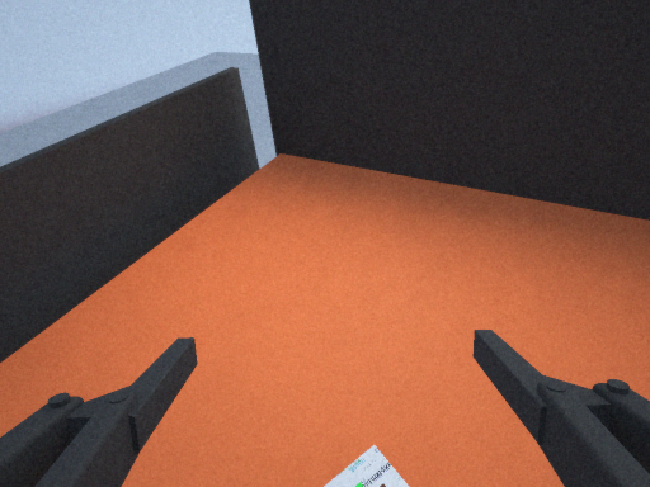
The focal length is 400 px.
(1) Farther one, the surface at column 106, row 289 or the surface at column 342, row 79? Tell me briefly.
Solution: The surface at column 342, row 79, it's more distant.
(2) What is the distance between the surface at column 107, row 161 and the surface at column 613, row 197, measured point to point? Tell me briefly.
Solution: Just about 73.8 cm.
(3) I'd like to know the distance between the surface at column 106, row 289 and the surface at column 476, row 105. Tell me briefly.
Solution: Looks like 58.5 cm.
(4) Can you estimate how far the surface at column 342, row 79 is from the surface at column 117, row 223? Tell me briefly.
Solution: Approximately 43.6 cm.
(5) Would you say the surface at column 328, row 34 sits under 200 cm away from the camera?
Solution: yes
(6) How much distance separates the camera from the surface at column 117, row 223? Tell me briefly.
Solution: Looks like 63.3 cm.
